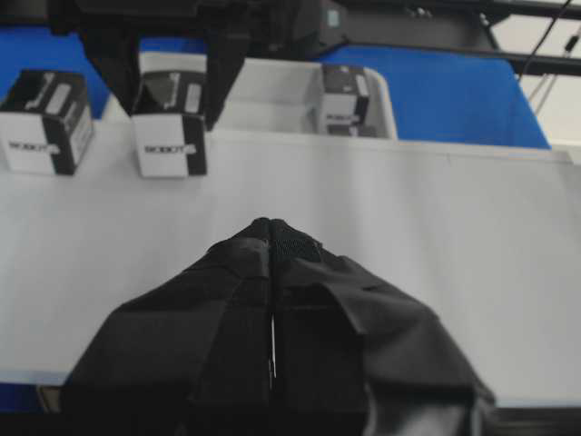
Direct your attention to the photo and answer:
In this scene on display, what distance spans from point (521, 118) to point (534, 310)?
32.7 cm

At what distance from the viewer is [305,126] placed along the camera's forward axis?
0.606 metres

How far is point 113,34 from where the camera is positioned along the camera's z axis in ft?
1.097

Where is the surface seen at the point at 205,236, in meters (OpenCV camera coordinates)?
(-0.052, 0.016, 0.402)

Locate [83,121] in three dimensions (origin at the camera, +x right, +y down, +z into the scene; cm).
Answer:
(-14.8, -7.0, 43.6)

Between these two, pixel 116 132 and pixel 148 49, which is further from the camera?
pixel 148 49

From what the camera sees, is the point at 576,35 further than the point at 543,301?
Yes

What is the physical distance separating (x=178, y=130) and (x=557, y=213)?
0.292 m

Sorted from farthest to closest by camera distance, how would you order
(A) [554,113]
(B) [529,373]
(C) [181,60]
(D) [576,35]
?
(A) [554,113] > (D) [576,35] > (C) [181,60] > (B) [529,373]

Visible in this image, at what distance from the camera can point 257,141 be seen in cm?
47.6

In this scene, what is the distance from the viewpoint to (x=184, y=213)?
41.6 centimetres

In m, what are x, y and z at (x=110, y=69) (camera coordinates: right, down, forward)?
(-0.104, -0.089, 0.355)

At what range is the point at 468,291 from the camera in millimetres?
386

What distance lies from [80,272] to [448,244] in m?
0.254

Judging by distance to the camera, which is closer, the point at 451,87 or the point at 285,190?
the point at 285,190

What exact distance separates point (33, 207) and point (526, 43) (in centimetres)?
156.1

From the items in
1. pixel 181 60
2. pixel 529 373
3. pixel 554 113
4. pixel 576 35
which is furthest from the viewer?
pixel 554 113

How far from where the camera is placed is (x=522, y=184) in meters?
0.462

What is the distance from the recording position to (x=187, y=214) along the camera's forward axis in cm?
41.5

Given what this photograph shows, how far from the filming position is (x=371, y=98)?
0.611 m

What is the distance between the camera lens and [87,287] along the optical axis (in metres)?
0.366

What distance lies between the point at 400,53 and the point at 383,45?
2.4cm

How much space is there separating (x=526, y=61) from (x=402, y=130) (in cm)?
23.4
